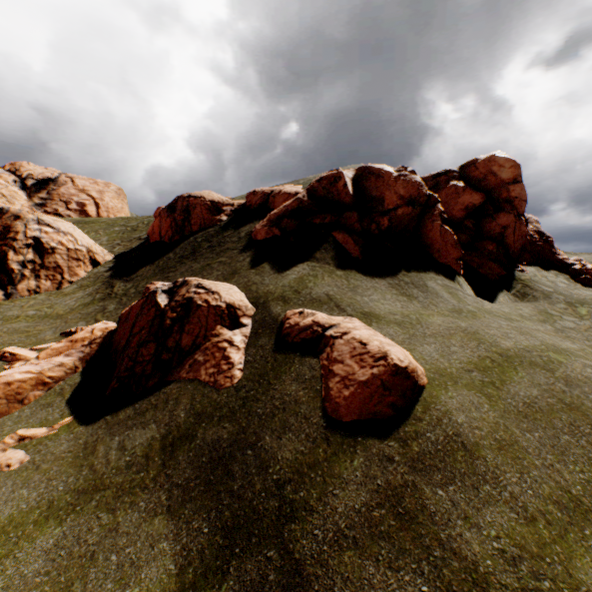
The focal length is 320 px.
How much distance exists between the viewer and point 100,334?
43.5ft

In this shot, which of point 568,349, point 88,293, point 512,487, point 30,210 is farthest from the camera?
point 30,210

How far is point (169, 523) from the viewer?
7096 millimetres

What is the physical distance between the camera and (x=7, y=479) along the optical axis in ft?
27.7

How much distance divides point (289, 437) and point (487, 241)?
68.5 feet

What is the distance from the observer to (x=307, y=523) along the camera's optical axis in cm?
622

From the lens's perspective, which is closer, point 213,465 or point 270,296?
point 213,465

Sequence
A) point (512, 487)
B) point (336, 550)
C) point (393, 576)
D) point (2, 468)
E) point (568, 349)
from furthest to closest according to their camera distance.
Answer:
1. point (568, 349)
2. point (2, 468)
3. point (512, 487)
4. point (336, 550)
5. point (393, 576)

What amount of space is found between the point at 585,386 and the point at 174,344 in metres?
12.9

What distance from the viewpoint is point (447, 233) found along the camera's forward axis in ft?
56.3

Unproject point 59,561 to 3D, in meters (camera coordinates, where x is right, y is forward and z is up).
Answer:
(-4.86, 6.73, -5.46)

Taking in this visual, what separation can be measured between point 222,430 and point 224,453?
649 mm

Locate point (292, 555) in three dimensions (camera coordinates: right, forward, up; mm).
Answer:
(-69, 5885, -4732)

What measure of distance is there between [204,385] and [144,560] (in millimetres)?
4305

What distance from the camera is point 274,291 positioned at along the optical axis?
42.6ft

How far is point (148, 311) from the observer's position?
40.0 ft

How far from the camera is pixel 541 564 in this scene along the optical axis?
5522mm

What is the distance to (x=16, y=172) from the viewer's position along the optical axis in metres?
46.6

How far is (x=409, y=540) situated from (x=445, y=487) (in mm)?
1291

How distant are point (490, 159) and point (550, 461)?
22.1 metres

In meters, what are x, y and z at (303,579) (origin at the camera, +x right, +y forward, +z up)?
(0.14, 5.58, -4.90)

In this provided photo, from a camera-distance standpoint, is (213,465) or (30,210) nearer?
(213,465)

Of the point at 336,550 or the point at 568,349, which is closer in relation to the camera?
the point at 336,550
